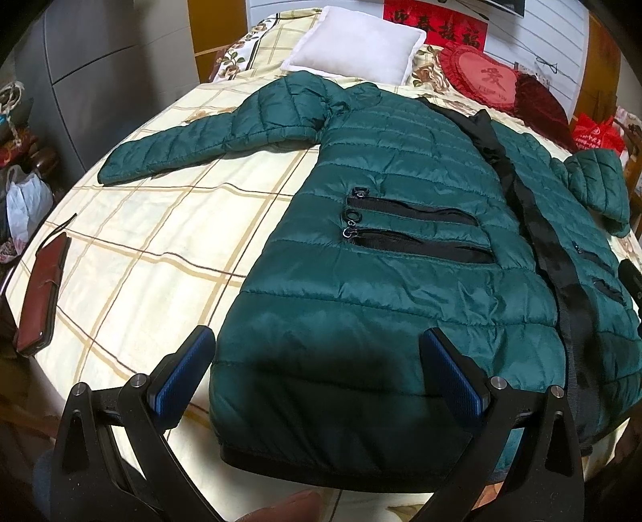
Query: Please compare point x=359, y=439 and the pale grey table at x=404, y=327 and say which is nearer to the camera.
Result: I'd need a view that shows the pale grey table, and this one doesn't.
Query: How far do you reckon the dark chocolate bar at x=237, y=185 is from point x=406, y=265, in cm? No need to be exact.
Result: I'd need a view that shows the dark chocolate bar, and this one doesn't.
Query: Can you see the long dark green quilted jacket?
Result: Yes.
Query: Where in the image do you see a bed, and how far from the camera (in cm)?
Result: x=141, y=249, 18cm
